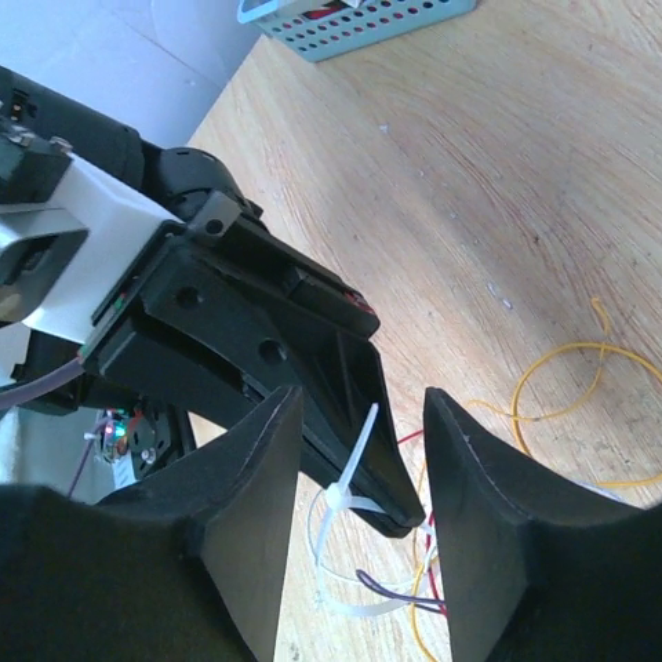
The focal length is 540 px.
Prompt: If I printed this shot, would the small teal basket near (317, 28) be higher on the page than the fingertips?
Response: yes

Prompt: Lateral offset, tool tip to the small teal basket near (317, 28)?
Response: 4.7 cm to the left

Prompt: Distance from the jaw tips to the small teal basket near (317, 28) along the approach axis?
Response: ~42.0 cm

